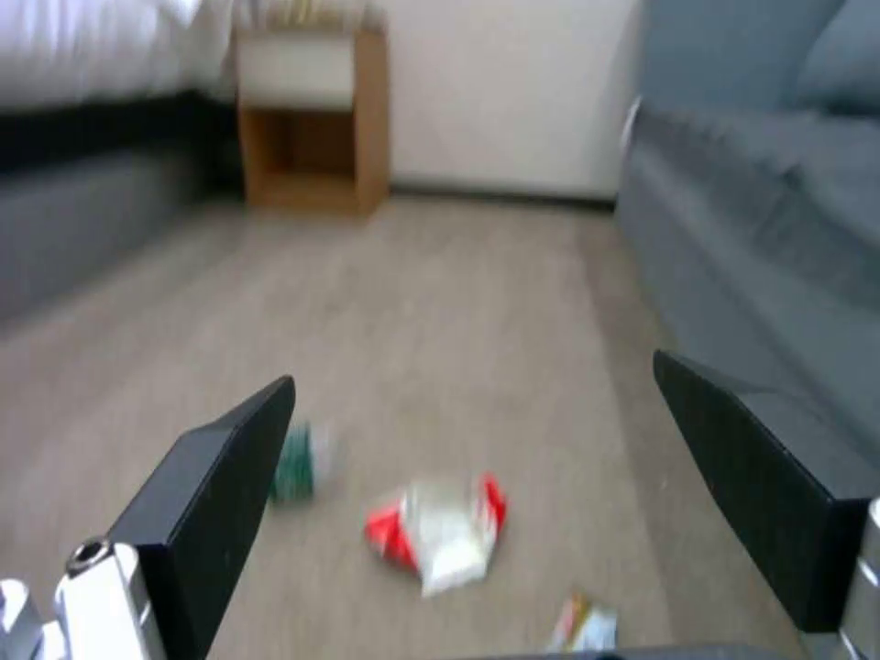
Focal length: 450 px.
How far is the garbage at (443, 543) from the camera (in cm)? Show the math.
Physical span ≈ 12.3 cm
Edges: (423, 481), (458, 585)
Apparent span = √((458 - 423)² + (585 - 481)²) = 110 px
Distance from the camera = focal length × physical span / apparent span = 450 × 12.3 / 110 = 50.3 cm
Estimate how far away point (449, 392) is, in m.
0.72
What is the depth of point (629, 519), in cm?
52.9
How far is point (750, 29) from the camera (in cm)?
120.3
